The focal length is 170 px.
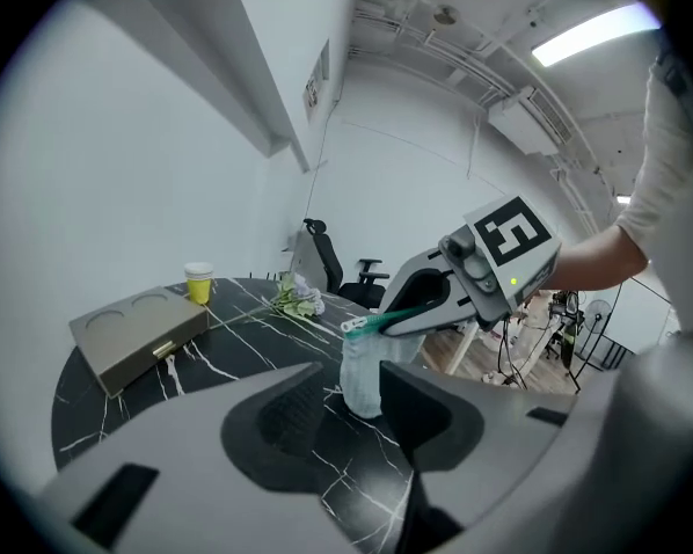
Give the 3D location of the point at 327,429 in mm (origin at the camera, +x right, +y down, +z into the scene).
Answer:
(-28, 216, 201)

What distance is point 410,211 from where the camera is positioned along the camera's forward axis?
1829 millimetres

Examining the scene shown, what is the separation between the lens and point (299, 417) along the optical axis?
0.219ft

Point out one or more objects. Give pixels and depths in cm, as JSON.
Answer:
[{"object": "pouch", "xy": [366, 372], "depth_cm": 19.4}]

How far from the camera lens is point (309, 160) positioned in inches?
53.80

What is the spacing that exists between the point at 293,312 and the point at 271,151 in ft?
3.452

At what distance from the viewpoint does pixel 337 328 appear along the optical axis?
18.71 inches

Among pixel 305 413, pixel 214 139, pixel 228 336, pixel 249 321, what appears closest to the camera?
pixel 305 413

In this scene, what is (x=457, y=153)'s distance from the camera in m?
1.669

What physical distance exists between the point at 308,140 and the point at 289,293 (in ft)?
4.180

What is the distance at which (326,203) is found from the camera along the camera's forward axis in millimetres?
1721

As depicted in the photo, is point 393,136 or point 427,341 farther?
point 427,341

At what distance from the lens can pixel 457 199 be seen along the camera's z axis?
1835 mm

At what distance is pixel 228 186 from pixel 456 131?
2514mm

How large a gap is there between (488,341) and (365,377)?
9.457ft

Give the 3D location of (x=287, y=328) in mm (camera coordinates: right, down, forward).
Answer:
(-146, 129, 417)

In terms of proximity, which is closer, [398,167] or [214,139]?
[214,139]

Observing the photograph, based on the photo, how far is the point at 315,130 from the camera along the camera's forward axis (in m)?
1.234
